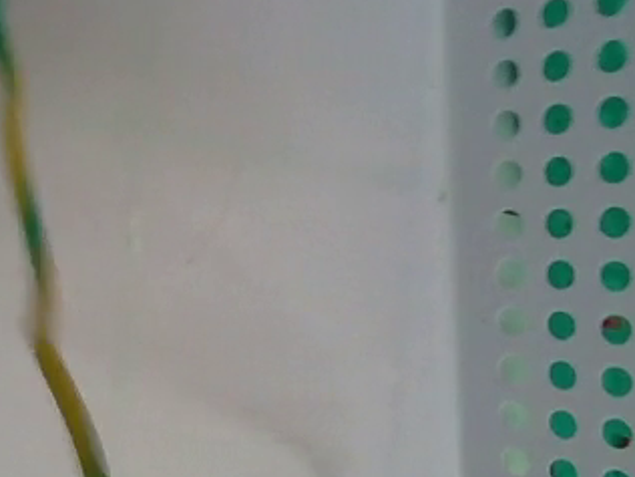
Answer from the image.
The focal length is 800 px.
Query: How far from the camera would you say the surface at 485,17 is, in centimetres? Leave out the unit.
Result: 25.0
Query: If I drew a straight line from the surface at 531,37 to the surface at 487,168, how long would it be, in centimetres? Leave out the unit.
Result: 3.9
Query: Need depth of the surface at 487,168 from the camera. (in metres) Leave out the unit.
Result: 0.253
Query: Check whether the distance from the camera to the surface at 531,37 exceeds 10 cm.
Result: Yes.
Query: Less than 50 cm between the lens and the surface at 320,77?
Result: Yes.
